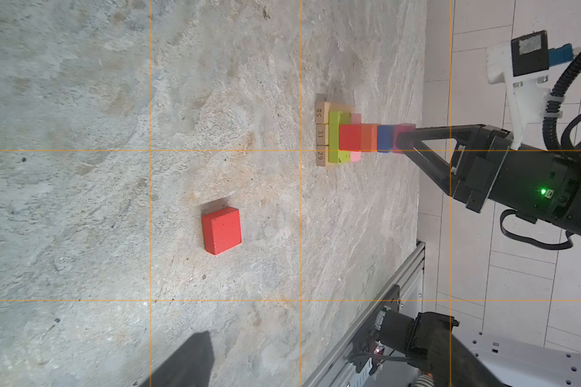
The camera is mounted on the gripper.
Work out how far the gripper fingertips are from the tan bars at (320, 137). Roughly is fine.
29 centimeters
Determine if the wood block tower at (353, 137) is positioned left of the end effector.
no
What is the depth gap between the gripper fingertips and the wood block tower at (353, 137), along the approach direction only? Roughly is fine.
27 centimeters
